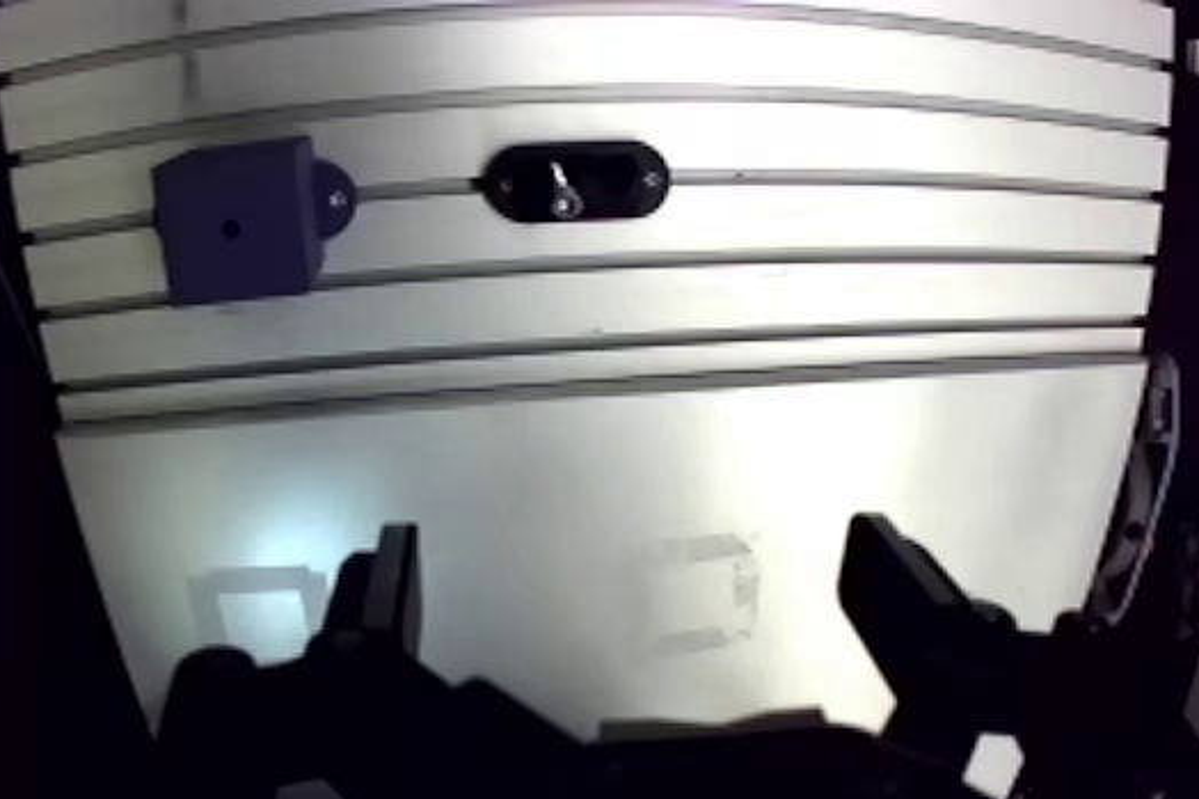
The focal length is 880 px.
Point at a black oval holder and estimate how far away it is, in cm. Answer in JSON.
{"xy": [575, 179], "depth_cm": 46.7}
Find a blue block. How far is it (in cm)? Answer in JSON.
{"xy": [236, 216], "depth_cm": 41.5}
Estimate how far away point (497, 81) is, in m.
0.458
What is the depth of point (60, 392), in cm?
52.2
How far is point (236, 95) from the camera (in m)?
0.452
